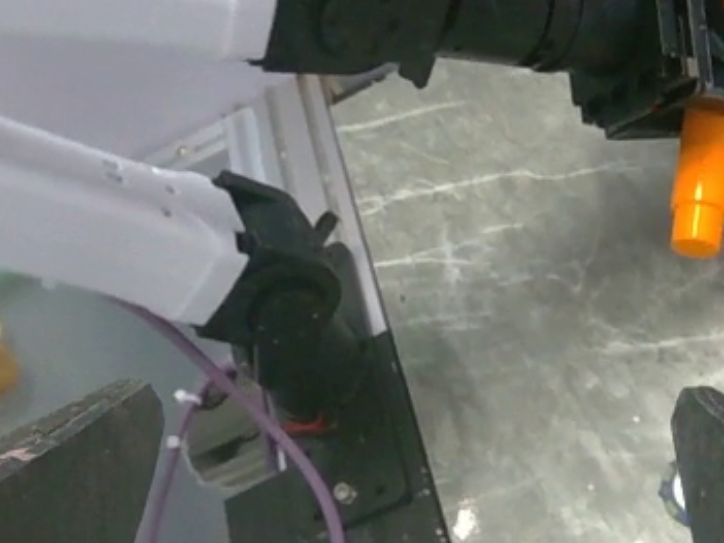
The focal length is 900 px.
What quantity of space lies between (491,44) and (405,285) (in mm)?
218

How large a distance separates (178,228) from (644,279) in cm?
26.9

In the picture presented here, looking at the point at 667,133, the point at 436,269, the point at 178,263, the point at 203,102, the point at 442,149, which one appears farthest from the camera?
the point at 203,102

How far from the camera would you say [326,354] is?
50.7 cm

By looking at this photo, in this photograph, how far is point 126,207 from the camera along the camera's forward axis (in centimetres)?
40.3

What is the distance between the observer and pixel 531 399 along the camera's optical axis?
0.505m

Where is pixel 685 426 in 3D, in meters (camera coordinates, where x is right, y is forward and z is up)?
(0.052, 0.138, -0.025)

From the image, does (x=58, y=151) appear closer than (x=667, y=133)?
Yes

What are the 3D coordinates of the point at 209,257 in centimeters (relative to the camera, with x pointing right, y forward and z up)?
(-7.0, 42.8, 0.7)

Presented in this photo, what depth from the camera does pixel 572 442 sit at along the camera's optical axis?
1.575ft

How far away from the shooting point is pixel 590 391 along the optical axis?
19.35 inches

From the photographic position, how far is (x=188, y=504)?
56.5cm

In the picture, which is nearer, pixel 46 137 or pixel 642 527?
pixel 46 137

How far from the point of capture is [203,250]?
0.425 metres

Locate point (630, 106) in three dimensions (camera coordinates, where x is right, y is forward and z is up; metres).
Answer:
(0.137, 0.449, 0.084)

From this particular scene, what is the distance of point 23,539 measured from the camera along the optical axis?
10.6 centimetres

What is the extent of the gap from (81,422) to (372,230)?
514mm

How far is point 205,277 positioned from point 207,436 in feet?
0.607

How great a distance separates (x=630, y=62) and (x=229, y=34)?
204mm

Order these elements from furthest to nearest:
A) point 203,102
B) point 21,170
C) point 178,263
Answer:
point 203,102 → point 178,263 → point 21,170

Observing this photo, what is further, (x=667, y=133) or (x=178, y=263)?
(x=667, y=133)

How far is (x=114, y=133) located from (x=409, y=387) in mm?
369

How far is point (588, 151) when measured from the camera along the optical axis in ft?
1.923
